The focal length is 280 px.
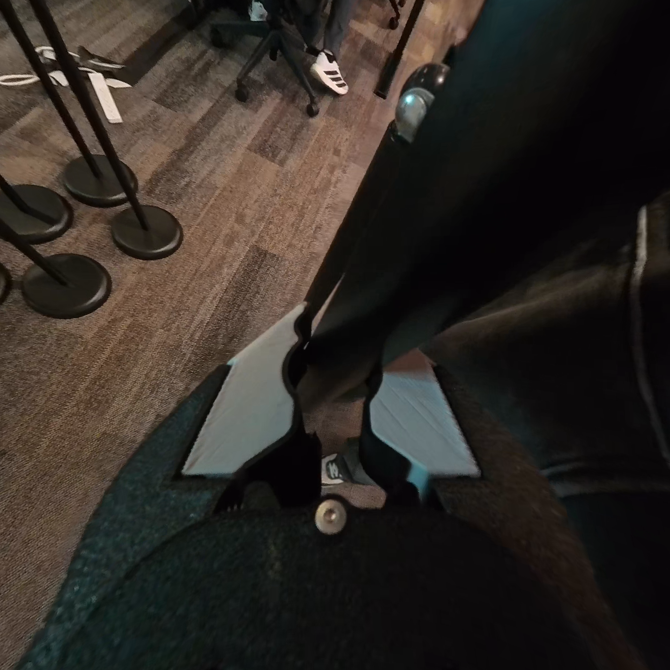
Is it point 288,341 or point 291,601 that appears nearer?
point 291,601

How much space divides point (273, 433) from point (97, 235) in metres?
1.417

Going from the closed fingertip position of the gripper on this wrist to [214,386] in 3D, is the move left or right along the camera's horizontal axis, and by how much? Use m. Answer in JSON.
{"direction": "left", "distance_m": 0.036}

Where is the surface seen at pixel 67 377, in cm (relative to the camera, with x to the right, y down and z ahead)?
(-88.0, 13.9, 92.3)

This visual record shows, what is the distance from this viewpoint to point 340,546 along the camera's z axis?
0.160 feet

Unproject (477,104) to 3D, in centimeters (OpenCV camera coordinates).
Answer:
(2.2, -3.6, 4.4)

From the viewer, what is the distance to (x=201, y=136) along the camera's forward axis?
1.367 metres

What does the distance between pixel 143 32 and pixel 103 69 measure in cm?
39.1

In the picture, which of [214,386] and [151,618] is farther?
[214,386]

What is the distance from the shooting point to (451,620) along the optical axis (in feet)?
0.132

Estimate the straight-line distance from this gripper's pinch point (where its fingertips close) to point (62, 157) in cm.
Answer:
163.6

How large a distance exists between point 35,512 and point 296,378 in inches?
47.34

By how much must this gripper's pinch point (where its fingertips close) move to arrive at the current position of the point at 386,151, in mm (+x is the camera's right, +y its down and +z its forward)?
(30, -91, 9)

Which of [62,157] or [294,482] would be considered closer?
[294,482]

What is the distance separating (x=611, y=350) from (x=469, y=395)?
13.8 centimetres

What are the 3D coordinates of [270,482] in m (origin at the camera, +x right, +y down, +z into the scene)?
(-0.016, 0.037, 0.070)

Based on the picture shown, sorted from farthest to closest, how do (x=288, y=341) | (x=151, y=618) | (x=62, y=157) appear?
(x=62, y=157)
(x=288, y=341)
(x=151, y=618)

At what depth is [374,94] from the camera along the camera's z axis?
1.872 m

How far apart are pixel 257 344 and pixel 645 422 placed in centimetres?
19.1

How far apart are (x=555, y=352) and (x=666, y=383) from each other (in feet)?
0.166

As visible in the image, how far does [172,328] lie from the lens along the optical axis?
3.492 feet

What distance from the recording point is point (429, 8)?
248.9 centimetres

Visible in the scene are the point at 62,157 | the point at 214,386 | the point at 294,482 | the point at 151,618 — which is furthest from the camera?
the point at 62,157

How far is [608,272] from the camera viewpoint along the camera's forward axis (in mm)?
173

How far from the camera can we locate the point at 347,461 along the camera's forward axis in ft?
3.184

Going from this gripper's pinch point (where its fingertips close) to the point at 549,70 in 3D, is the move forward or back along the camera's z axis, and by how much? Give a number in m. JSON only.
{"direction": "back", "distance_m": 0.113}

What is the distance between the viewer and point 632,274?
0.161 metres
